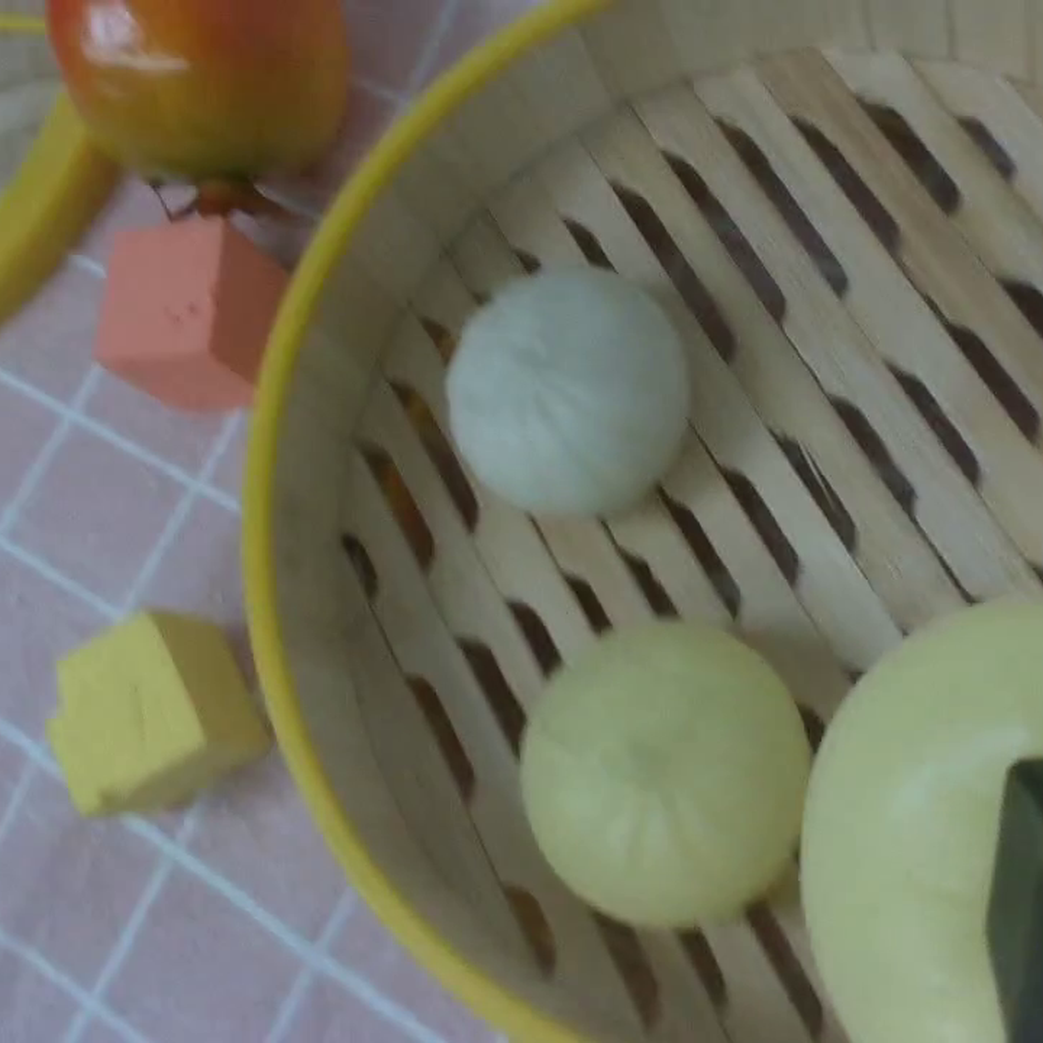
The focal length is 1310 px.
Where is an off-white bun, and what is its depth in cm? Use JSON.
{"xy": [571, 374], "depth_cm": 28.2}
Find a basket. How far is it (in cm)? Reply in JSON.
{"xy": [995, 241], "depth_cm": 28.9}
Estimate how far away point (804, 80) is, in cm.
31.6
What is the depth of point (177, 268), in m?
0.334
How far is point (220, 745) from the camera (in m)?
0.305
